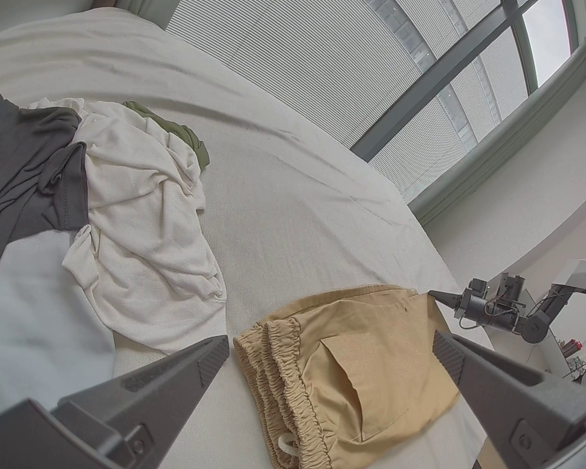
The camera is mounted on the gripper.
**Question:** How far is pixel <158, 68> from me, looking through this camera? Reply in plain English.
**Answer:** About 16.5 inches.

**Question:** which of pixel <448, 204> and pixel <343, 27> does the camera see from farther away
Reply in plain English.
**Answer:** Pixel <448, 204> is further.

**Question:** camera distance: pixel <283, 241> less than pixel <451, 157>?
**Answer:** yes

